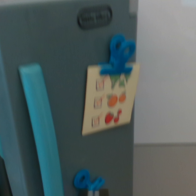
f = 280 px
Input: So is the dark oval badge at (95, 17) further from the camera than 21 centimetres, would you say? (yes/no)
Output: Yes.
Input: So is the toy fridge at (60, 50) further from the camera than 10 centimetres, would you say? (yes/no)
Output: Yes.
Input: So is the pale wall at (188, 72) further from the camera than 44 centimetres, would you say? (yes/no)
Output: Yes.
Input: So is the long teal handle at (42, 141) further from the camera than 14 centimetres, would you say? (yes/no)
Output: Yes.
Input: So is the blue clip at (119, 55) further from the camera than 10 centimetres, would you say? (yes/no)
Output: Yes.
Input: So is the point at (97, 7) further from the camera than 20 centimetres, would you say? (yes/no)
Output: Yes.
